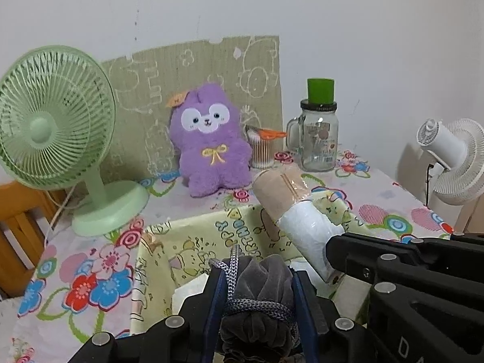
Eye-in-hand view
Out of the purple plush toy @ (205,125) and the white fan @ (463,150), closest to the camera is the purple plush toy.
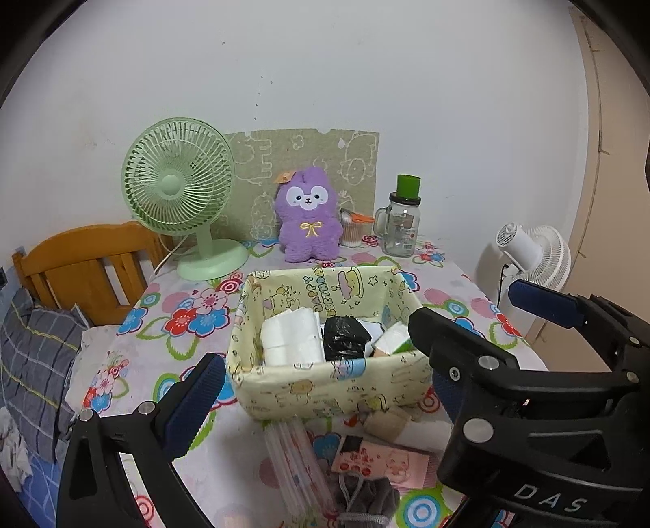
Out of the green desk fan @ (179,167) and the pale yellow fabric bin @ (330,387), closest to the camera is the pale yellow fabric bin.
